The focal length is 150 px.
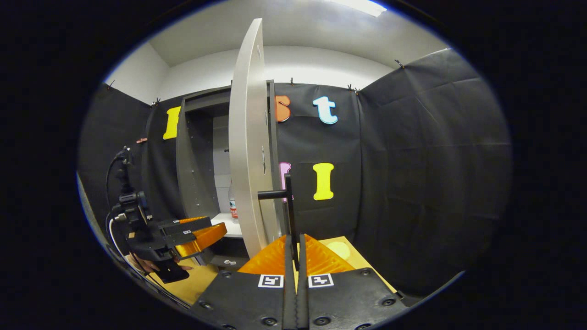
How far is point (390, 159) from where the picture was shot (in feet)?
2.724

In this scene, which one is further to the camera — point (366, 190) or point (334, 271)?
point (366, 190)

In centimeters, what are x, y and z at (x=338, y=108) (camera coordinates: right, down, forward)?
(36.2, -56.6, 108.0)

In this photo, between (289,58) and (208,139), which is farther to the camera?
(289,58)

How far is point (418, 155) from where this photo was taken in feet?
1.979

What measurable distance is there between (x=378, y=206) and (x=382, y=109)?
31.69 inches

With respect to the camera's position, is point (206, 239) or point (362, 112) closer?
point (206, 239)

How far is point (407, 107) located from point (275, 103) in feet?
2.605

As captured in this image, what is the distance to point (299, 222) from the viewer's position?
1.053 m

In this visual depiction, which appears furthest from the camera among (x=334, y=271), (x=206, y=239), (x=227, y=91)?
(x=227, y=91)

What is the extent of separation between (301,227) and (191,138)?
99.8 cm

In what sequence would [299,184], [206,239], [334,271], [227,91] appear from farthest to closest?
[299,184] → [227,91] → [206,239] → [334,271]

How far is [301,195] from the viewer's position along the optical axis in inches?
41.41

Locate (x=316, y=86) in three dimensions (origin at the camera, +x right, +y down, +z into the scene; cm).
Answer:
(18.9, -79.5, 105.6)

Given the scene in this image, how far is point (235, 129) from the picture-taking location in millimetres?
105

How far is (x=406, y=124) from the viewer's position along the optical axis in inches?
26.18

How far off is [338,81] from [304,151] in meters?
0.943

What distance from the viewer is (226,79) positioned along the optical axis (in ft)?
3.173

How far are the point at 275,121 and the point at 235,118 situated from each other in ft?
1.138

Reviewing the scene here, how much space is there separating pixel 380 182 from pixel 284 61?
152.1cm

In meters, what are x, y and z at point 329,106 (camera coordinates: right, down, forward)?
(0.280, -0.575, 1.063)

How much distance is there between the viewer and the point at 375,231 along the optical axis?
92.5cm

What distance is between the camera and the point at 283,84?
100.1 cm
